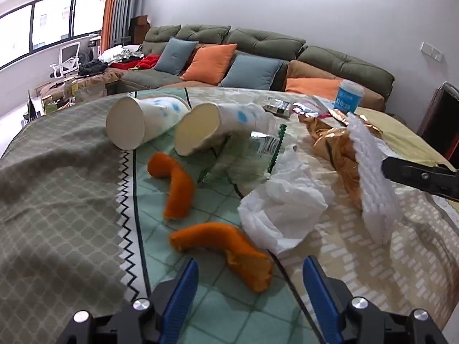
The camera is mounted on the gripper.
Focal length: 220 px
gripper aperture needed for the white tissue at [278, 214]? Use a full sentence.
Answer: The white tissue at [278, 214] measures 1.8 inches across.
